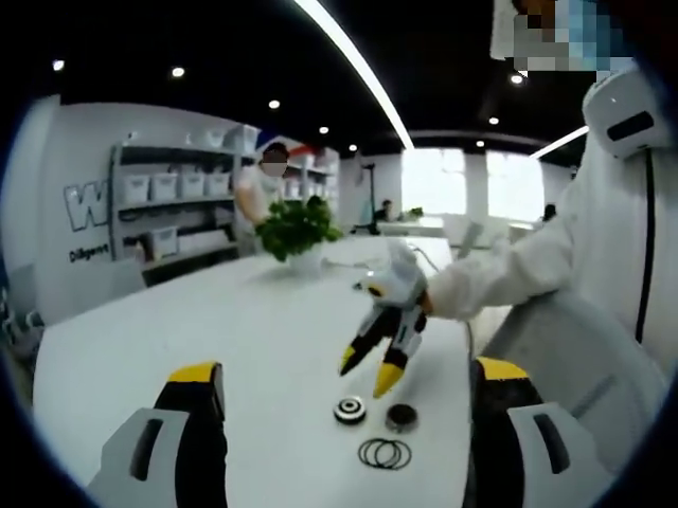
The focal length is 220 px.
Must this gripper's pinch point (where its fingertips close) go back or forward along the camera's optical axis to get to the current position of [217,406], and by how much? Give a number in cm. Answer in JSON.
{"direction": "back", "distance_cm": 4.8}

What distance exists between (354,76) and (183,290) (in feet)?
10.89

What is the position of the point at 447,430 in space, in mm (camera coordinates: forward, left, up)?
(208, -134, -221)

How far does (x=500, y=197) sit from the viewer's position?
13.750 ft

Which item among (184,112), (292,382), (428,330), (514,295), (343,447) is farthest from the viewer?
(184,112)

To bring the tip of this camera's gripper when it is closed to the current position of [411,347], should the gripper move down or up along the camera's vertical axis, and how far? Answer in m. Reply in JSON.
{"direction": "down", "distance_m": 0.056}

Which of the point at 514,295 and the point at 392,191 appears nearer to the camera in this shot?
the point at 514,295

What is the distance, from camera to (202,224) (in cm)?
246.3

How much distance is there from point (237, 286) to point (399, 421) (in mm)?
752

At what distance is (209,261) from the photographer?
2.52m

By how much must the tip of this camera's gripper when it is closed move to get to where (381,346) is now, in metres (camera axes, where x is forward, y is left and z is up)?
(0.307, -0.072, -0.114)

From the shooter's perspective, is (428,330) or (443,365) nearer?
(443,365)

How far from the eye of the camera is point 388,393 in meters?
0.30

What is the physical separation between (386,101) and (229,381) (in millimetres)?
3363

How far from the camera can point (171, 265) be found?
204.8cm

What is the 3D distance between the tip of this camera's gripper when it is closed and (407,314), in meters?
0.20

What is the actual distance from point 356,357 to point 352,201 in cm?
521.8

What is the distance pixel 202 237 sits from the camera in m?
2.21

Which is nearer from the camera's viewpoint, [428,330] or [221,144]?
[428,330]

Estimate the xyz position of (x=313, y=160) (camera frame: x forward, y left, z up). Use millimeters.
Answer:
(3717, 555, 1779)

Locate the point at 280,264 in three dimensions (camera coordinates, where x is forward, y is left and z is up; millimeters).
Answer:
(1115, 325, -19)

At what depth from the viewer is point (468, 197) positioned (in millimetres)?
4520

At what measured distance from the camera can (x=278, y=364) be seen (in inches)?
14.52

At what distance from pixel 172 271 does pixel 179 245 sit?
0.42 meters

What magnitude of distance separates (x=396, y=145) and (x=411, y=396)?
5635mm

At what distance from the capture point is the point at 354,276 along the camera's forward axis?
34.55 inches

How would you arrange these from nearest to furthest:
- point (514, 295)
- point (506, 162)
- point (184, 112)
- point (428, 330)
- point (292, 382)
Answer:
point (514, 295)
point (292, 382)
point (428, 330)
point (184, 112)
point (506, 162)
